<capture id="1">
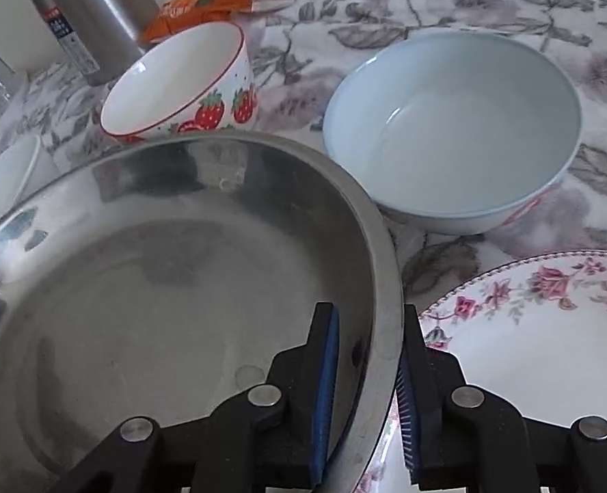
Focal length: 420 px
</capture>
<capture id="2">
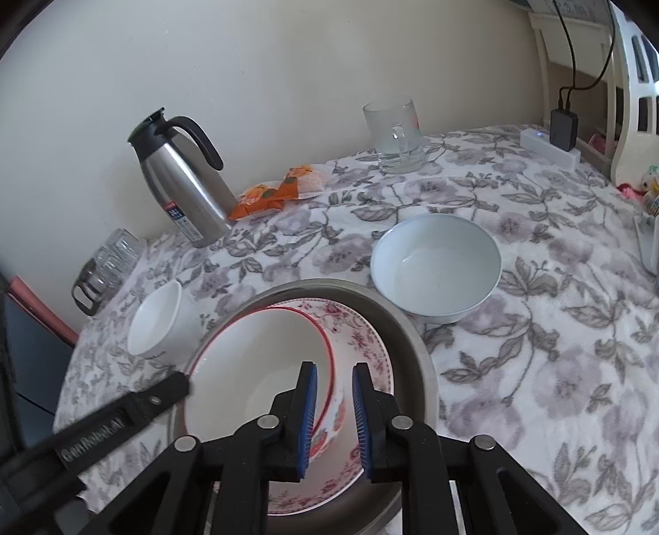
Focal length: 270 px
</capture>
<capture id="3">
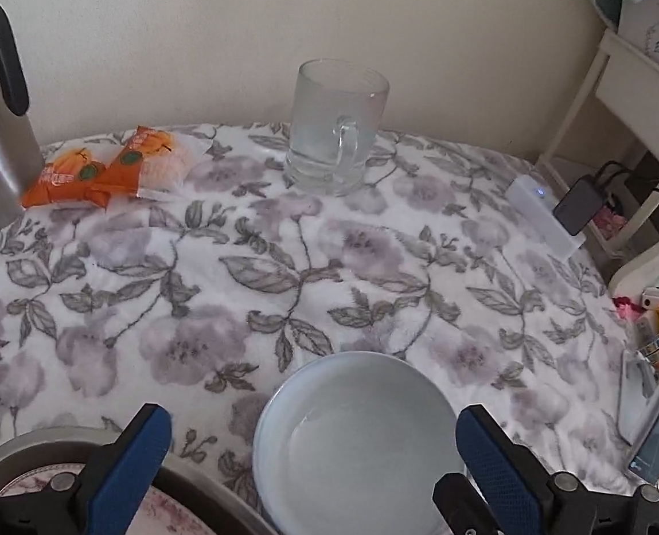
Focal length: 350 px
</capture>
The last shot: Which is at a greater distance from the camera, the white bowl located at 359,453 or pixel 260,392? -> Pixel 260,392
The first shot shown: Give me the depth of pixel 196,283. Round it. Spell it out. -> Nineteen centimetres
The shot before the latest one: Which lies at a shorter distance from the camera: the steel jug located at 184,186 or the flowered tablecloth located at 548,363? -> The flowered tablecloth
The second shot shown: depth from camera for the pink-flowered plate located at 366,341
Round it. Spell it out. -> Twenty centimetres
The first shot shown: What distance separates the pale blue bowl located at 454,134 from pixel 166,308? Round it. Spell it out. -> Sixteen centimetres
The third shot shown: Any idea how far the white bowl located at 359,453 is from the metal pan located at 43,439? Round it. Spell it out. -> Eighteen centimetres
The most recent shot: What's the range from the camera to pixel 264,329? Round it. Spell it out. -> Twenty-five centimetres
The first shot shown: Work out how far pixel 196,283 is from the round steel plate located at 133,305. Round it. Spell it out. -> Four centimetres
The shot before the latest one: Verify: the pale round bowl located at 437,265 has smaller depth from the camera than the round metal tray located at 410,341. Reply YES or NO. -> NO
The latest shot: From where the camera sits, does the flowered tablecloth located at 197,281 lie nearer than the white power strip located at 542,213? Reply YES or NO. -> YES
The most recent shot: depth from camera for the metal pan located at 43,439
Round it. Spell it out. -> Twelve centimetres
